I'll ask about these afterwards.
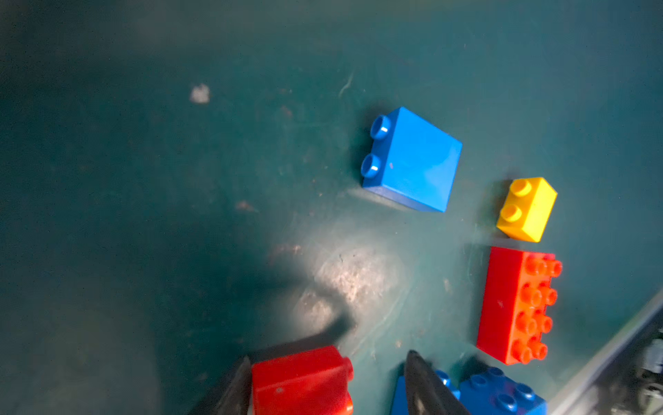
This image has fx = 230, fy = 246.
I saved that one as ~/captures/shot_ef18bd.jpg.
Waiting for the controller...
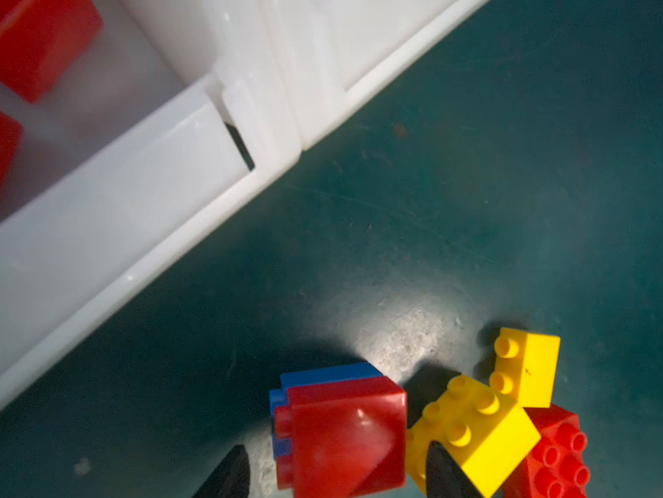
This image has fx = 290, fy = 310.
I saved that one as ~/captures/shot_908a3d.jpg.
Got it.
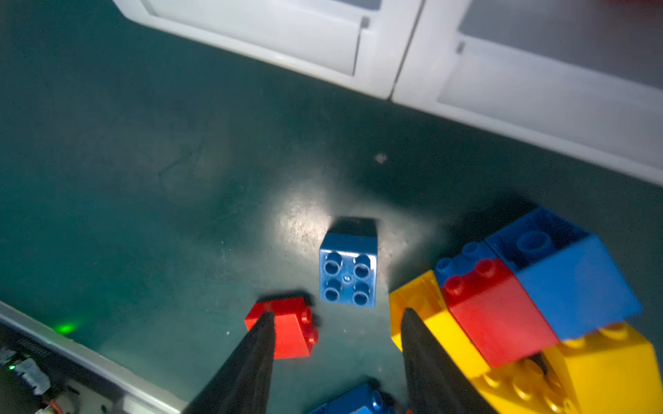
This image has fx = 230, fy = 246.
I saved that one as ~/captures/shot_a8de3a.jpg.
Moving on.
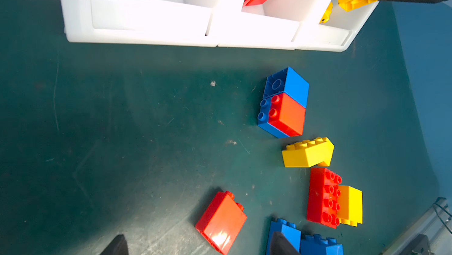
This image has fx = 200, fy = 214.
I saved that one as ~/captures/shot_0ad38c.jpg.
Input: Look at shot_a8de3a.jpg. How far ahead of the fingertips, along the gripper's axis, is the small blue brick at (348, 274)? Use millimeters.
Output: Projected onto the approach axis, the distance from the fingertips to the small blue brick at (348, 274) comes to 33 mm.
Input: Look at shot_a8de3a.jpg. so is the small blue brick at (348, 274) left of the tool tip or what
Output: no
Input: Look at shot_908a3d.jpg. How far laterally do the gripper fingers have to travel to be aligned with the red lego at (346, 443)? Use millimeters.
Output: Taken left-right from the claw, the red lego at (346, 443) is located 4 mm to the right.
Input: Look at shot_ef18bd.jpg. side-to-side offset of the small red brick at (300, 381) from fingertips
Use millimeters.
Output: Measured left/right from the fingertips, the small red brick at (300, 381) sits 9 mm to the left.
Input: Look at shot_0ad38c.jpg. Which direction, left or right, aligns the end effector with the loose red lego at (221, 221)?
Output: Relative to my fingers, the loose red lego at (221, 221) is on my right.
